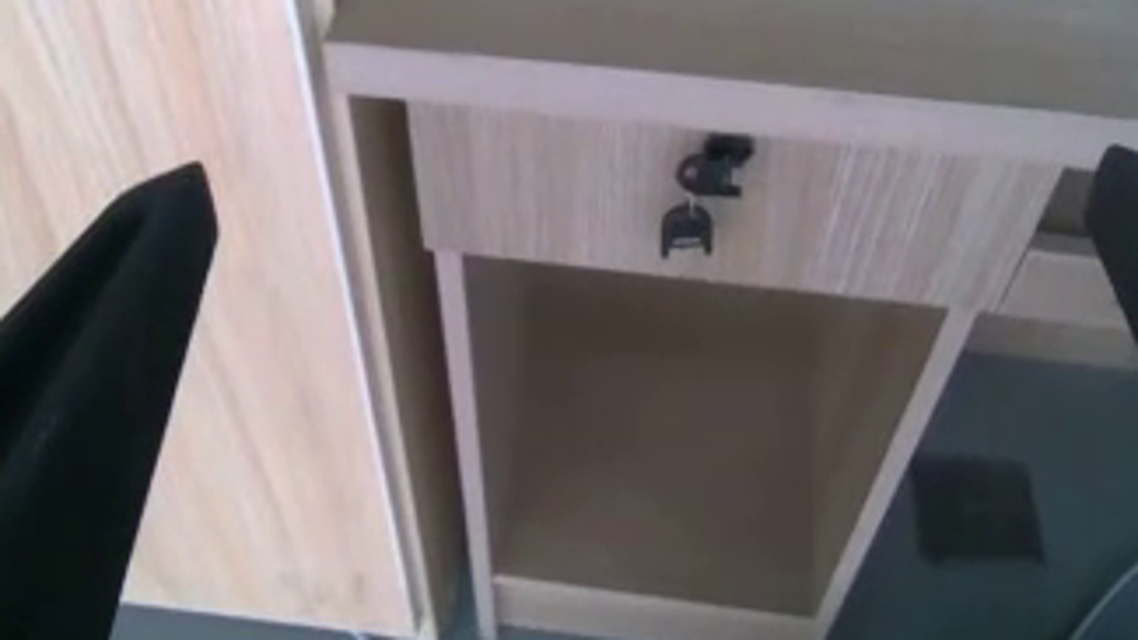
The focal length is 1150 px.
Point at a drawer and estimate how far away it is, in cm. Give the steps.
Location: (894, 225)
Edge pixels: (418, 178), (1028, 238)
Size in pixels = √((1028 − 418)² + (238 − 178)²) = 613 px
Actual size ≈ 28.9 cm
Distance = focal length × actual size / size in pixels = 1150 × 28.9 / 613 = 54.2 cm
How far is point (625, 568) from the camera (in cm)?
96.0
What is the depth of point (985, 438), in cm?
115.4
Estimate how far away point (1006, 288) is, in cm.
56.3
